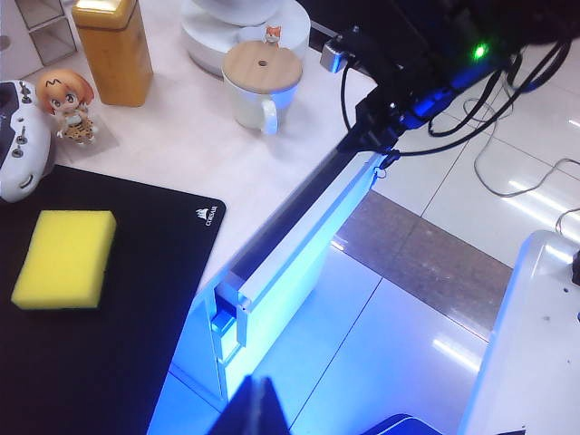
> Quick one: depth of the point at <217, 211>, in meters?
0.489m
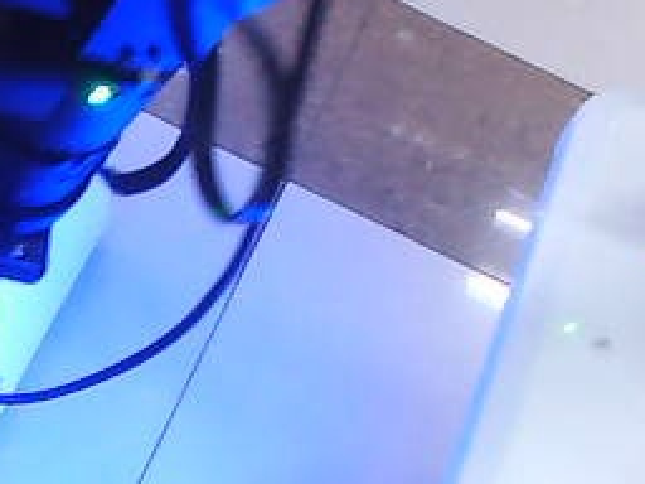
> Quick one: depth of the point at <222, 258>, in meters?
1.284m
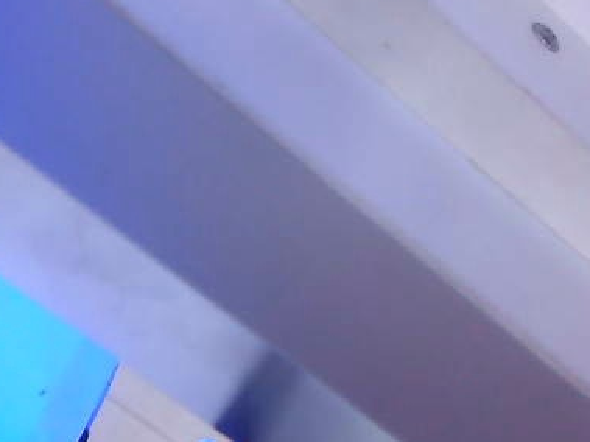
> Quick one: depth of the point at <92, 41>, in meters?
0.090m
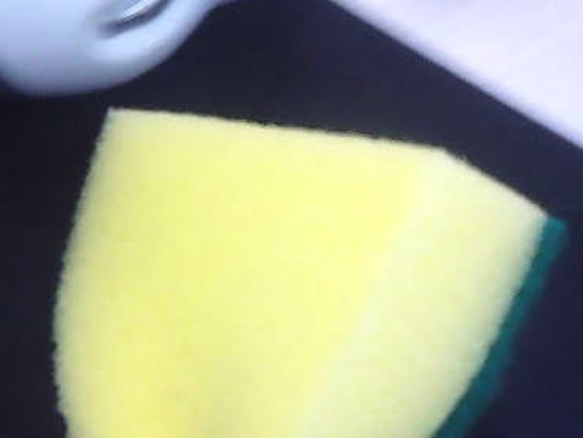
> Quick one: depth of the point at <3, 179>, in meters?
0.157m
